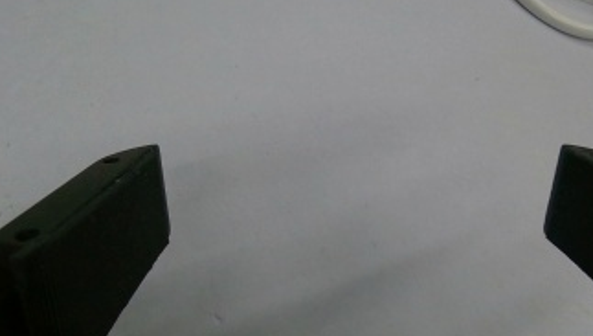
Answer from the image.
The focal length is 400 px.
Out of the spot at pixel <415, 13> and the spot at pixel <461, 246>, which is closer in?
spot at pixel <461, 246>
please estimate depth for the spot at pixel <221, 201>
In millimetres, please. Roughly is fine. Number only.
123
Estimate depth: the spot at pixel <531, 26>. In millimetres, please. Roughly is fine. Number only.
194
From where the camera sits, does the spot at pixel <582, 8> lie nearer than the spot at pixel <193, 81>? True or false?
False.
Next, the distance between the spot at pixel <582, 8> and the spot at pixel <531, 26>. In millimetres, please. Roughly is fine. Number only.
46
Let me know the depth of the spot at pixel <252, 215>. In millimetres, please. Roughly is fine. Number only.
123
